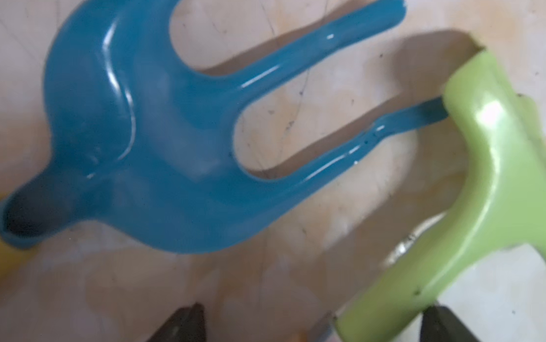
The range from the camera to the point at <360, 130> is 4.1 inches.
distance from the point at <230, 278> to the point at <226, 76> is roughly 2.2 inches
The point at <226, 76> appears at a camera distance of 3.8 inches.
